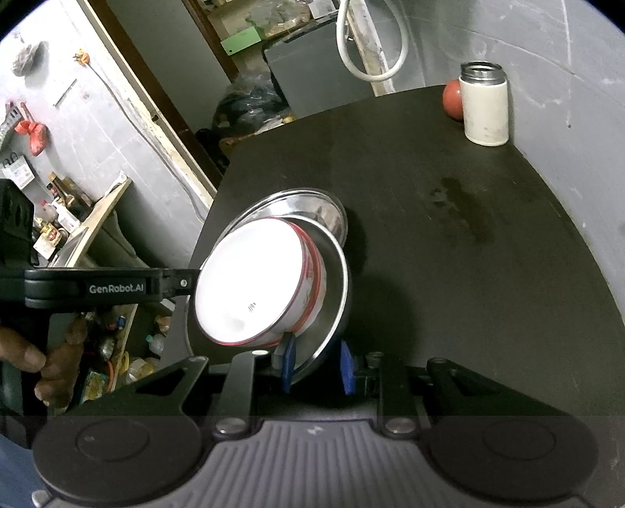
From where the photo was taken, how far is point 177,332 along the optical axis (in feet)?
1.05

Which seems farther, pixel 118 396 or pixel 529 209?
pixel 529 209

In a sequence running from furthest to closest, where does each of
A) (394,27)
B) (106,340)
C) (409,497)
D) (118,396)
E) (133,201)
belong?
(133,201), (106,340), (394,27), (118,396), (409,497)

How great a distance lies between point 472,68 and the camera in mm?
254

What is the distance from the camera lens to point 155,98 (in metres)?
0.76

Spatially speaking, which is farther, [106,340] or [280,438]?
[106,340]

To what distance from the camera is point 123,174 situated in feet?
2.95

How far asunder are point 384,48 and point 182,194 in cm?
86.5

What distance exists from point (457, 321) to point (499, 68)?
305mm

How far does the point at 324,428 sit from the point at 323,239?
13.0cm

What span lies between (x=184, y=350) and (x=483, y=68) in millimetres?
492

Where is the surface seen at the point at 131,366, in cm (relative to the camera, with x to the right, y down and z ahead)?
(-79.4, 40.5, 101.0)

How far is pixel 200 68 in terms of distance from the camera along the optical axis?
1526 millimetres

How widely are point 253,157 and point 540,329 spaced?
20.86 inches

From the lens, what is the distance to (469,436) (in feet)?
0.15

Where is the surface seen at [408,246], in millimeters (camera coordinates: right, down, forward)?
(88, -25, 272)

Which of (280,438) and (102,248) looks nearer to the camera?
(280,438)

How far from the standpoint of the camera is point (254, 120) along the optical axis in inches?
60.54

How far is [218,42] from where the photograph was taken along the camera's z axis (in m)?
1.41

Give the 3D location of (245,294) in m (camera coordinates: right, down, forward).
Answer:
(-0.040, 0.013, 0.159)

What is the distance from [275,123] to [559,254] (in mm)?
1683

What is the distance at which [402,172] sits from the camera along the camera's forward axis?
1.116ft

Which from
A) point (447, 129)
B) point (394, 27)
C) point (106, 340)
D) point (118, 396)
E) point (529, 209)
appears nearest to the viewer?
point (118, 396)
